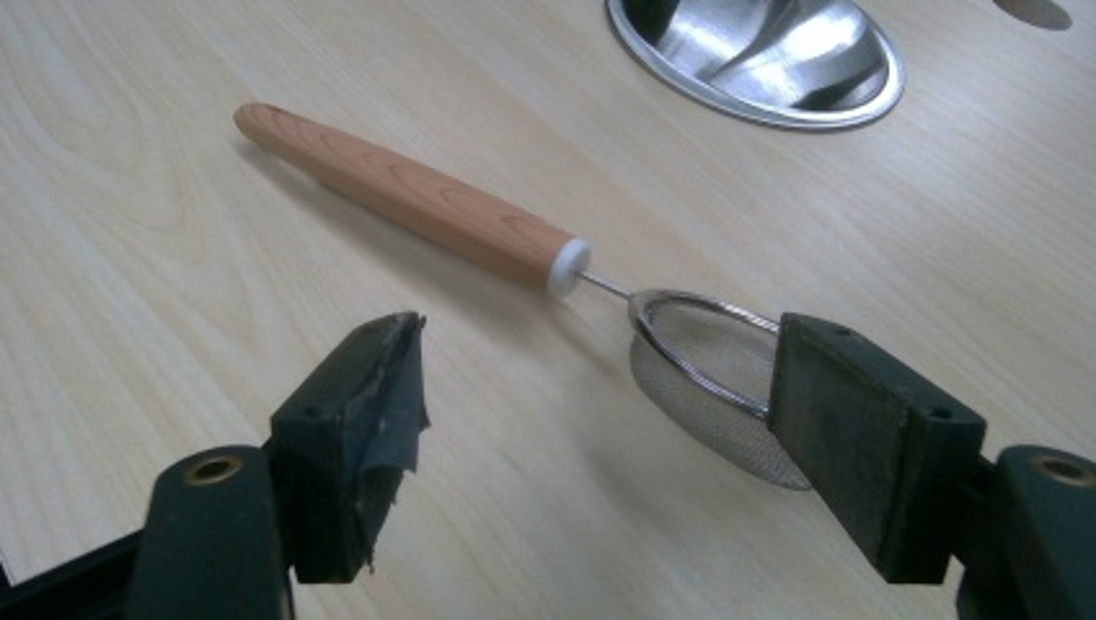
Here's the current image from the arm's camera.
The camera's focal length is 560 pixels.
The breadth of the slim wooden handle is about 17 mm.
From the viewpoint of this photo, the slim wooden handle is 149 mm away.
